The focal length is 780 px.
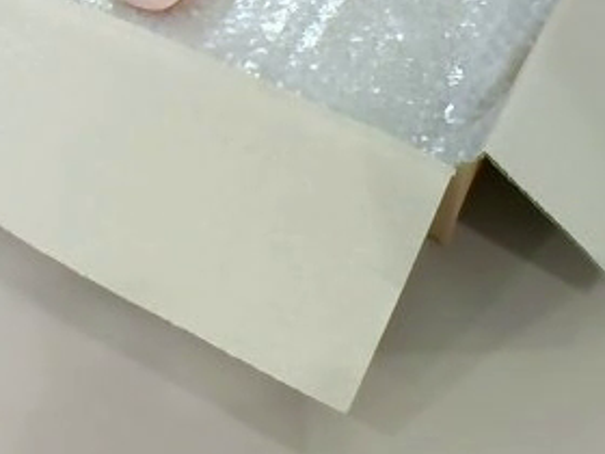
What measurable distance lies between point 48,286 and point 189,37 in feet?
0.553

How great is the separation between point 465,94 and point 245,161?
14.9cm

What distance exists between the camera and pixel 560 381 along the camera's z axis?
390 millimetres

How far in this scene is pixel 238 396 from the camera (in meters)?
0.403

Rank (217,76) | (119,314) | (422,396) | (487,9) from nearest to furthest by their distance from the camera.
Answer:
1. (217,76)
2. (422,396)
3. (119,314)
4. (487,9)

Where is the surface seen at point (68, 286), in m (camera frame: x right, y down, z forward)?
(-0.134, 0.032, 0.431)

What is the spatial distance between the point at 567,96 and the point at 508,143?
0.150 ft

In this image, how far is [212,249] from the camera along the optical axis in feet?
1.228

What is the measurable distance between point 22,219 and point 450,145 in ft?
0.776

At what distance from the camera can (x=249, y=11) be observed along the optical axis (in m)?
0.471

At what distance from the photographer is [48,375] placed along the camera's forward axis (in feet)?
1.361

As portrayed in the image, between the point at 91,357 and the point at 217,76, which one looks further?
the point at 91,357

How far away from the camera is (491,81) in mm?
431

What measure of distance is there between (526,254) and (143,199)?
205mm

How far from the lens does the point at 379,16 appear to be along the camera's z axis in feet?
1.517

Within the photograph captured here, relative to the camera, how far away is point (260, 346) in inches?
14.81

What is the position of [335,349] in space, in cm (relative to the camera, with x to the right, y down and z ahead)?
(1.5, 5.7, 36.3)

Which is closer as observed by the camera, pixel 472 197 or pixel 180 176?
pixel 180 176

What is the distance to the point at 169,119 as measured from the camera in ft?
1.205

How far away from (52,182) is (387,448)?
0.222m

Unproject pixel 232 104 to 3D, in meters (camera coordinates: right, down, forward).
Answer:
(-0.033, -0.055, 0.355)

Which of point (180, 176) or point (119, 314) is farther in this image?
point (119, 314)

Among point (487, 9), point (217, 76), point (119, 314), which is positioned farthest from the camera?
point (487, 9)
